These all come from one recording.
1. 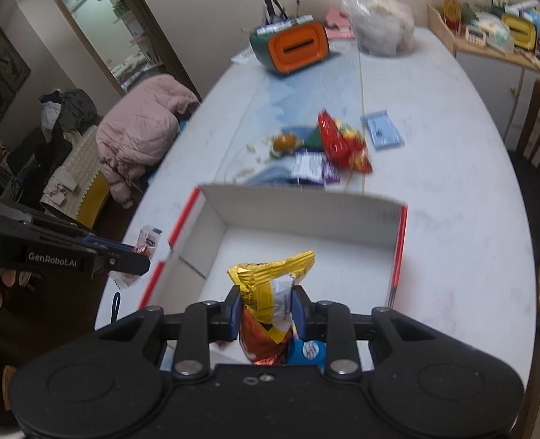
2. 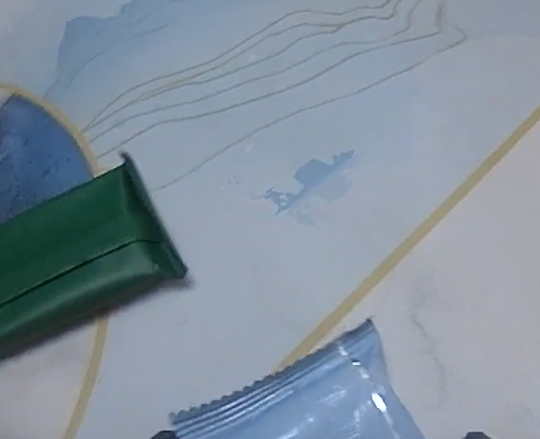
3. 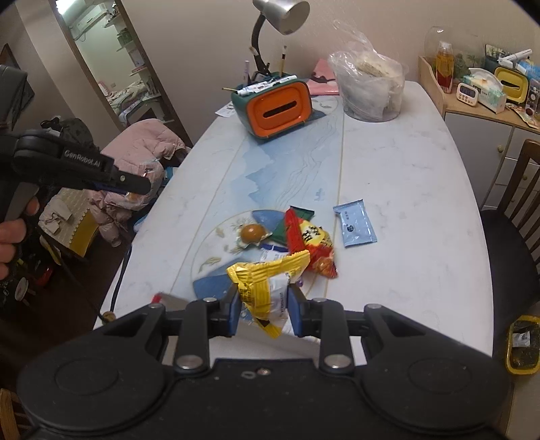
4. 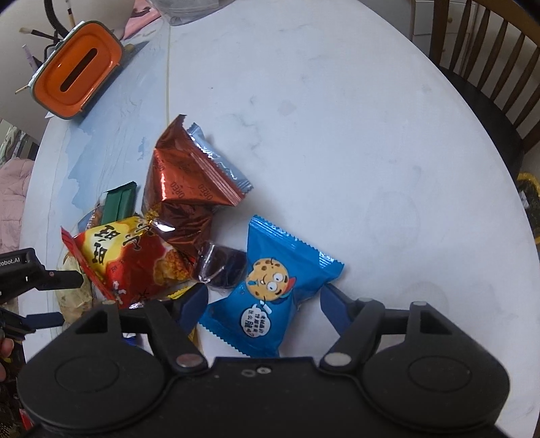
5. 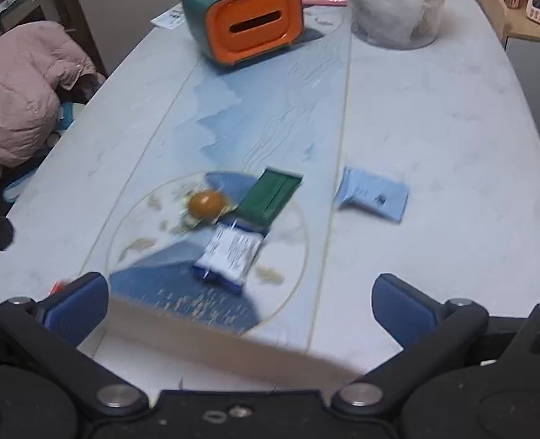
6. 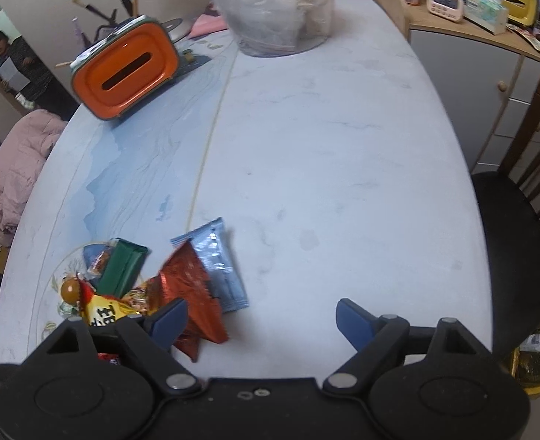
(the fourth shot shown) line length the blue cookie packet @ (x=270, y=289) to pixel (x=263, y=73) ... 231 mm.
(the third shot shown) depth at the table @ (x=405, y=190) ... 462 mm.
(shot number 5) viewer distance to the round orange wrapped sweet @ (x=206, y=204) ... 492 mm.
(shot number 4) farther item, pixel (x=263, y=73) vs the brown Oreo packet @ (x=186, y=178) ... Pixel (x=263, y=73).
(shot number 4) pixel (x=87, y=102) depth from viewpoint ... 348 mm.
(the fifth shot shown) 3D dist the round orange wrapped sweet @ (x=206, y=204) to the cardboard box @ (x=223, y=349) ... 208 mm.
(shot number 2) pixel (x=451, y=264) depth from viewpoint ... 186 mm.
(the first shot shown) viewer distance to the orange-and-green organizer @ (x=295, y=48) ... 622 mm.
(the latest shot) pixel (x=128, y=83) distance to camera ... 394 mm.
